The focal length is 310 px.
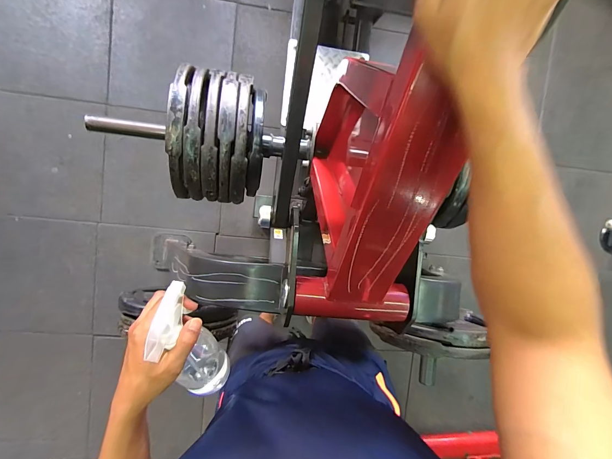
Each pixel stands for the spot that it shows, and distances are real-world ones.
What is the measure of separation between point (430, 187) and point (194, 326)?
33.3 cm

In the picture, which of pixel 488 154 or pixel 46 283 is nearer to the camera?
pixel 488 154

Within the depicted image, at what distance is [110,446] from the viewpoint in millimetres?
330

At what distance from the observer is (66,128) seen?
1.199m

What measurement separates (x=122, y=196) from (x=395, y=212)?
126.9 centimetres

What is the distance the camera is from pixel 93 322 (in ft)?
4.062

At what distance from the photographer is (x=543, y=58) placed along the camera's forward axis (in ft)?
5.071

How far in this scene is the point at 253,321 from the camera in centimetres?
89.4

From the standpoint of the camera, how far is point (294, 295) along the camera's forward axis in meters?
0.528

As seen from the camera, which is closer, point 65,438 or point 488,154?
point 488,154

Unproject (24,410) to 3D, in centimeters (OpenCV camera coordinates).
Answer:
(-107.7, 69.3, 114.2)

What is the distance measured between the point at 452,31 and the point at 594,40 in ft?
6.471

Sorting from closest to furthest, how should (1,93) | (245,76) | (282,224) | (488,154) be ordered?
1. (488,154)
2. (282,224)
3. (245,76)
4. (1,93)

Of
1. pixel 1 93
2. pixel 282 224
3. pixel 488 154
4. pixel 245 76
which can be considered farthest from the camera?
pixel 1 93

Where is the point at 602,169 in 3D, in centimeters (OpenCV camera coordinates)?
(149.2, -29.9, 157.9)

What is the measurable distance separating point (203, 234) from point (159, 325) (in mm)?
1015

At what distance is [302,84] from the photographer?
1.418ft

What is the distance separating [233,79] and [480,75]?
69.0 centimetres

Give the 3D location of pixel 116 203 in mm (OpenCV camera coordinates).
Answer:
(-803, -108, 1283)

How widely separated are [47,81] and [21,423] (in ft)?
4.347

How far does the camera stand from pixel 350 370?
545mm

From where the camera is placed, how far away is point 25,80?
116.3 cm

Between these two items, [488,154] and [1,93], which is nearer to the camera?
[488,154]
